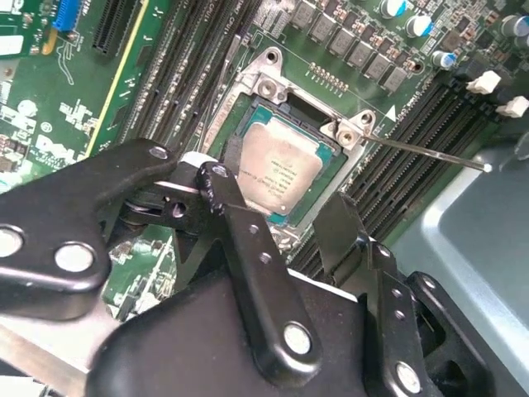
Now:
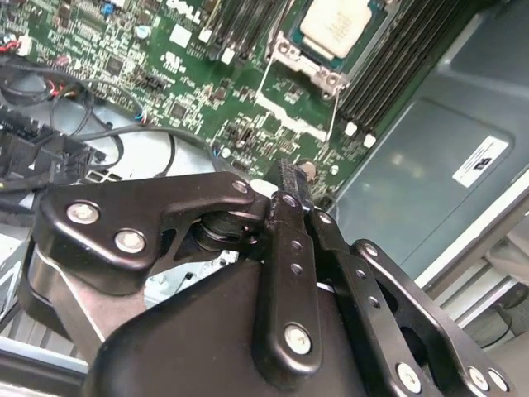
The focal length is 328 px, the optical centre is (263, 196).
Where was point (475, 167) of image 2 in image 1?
out of view
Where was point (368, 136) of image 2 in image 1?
hidden
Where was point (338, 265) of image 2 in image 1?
on the gripper
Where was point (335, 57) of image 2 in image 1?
[274, 213]
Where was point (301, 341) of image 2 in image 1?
on the gripper
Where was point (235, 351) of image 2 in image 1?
on the gripper
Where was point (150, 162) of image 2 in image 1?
hidden
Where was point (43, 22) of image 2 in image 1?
out of view
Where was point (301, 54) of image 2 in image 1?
hidden
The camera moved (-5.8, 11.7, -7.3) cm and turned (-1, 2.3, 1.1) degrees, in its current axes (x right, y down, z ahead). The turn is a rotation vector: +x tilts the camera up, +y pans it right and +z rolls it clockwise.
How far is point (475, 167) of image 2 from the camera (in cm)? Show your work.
Same point in image 1: out of view, so can't triangulate
Depth ≈ 19.2 cm
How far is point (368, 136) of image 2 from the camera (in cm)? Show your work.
Same point in image 1: hidden, so can't triangulate
Depth ≈ 28.5 cm
